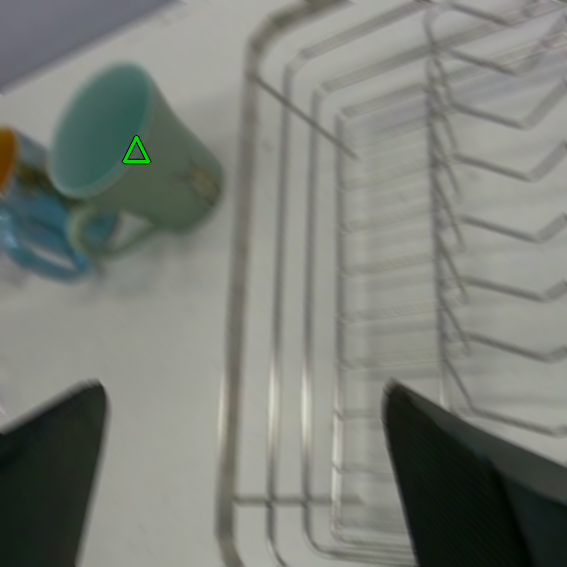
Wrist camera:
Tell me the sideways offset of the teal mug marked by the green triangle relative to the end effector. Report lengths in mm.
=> left 71
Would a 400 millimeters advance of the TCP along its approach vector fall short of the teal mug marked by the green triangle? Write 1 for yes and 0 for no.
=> 0
